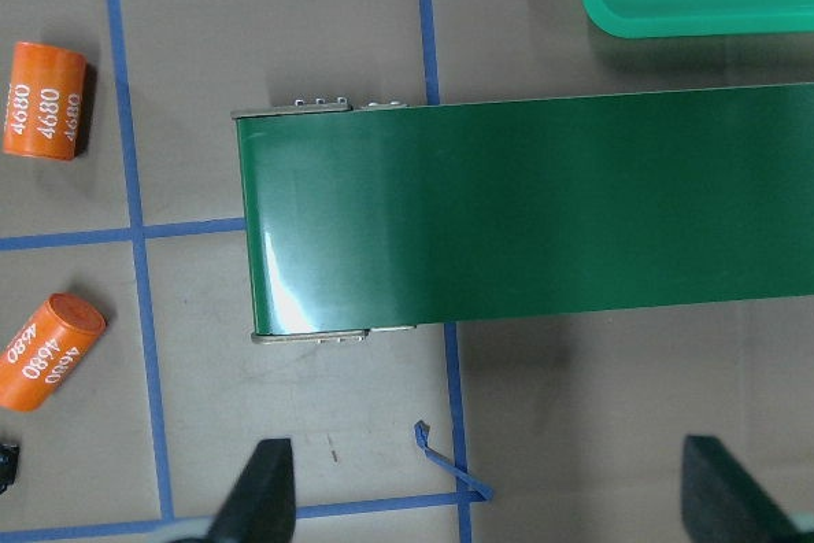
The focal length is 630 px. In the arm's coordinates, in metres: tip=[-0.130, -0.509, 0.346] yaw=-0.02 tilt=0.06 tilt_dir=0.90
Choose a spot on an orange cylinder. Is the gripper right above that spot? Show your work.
Orange cylinder: pixel (65, 327)
Where the gripper would land: (446, 276)
Offset right in the image ≈ -0.275 m
Offset up in the image ≈ -0.038 m
Image right, in the arm's axes = (cos(yaw), sin(yaw)) = (cos(-0.02), sin(-0.02)) = (1.000, -0.020)
Image up, in the arm's axes = (-sin(yaw), cos(yaw)) = (0.020, 1.000)
Move = offset right * image right + offset up * image up = -0.275 * (1.000, -0.020) + (-0.038) * (0.020, 1.000) = (-0.276, -0.033) m
Target = tip + move = (-0.130, -0.509) + (-0.276, -0.033) = (-0.406, -0.542) m
Distance to move = sqrt((-0.276)^2 + (-0.033)^2) = 0.278 m
Lined up (within 0.02 m)? 0.278 >= 0.02, so no
